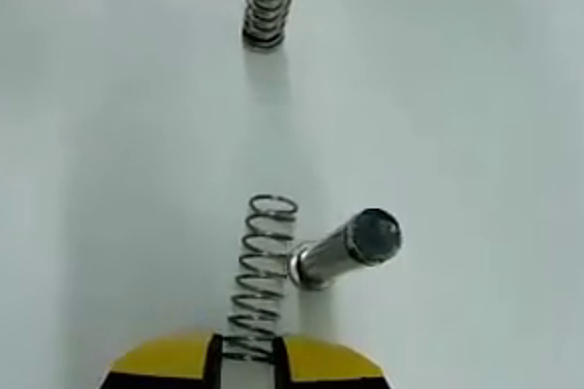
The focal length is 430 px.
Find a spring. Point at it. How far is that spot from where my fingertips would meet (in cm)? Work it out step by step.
Where the fingertips would meet: at (251, 346), depth ≈ 12.5 cm
Spring: at (269, 223), depth ≈ 13.8 cm
Forward = object depth - fingertip depth = 13.8 - 12.5 = 1.3 cm
Right of the fingertips ≈ 0.6 cm
Down from the fingertips ≈ -3.9 cm
Total distance = √(forward² + right² + down²) = √(1.3² + 0.6² + (-3.9)²) = 4.2 cm
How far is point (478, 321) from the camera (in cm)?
12.8
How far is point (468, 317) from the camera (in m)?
0.129
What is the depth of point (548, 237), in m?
0.141
